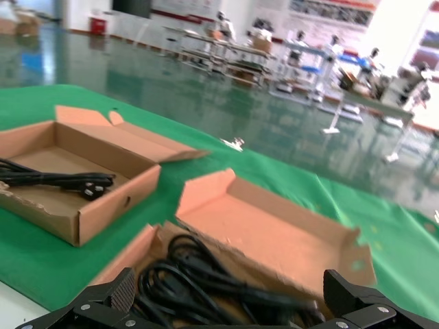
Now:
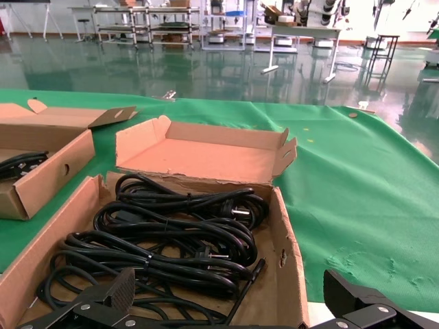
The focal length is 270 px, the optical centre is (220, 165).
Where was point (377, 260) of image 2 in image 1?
out of view
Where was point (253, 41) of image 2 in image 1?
[320, 99]
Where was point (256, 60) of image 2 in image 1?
[318, 118]
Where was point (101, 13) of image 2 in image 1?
[188, 38]
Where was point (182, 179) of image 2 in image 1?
[239, 259]
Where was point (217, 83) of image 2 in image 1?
[272, 128]
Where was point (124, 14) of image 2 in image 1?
[208, 43]
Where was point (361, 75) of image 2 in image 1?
[425, 163]
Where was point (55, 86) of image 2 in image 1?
[129, 89]
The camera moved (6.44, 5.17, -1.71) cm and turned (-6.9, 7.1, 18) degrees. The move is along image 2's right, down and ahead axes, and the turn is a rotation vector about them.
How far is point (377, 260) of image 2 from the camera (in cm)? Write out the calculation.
Same point in image 1: out of view, so can't triangulate
Estimated depth: about 30.2 cm
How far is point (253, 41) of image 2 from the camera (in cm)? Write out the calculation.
Same point in image 1: (320, 99)
Lens distortion: small
With the camera's turn undone = (320, 99) rotated by (6.9, -7.1, -18) degrees = (257, 43)
Disparity in x = 257 - 253 = 4 px, too small to triangulate
Estimated depth: about 470.4 cm
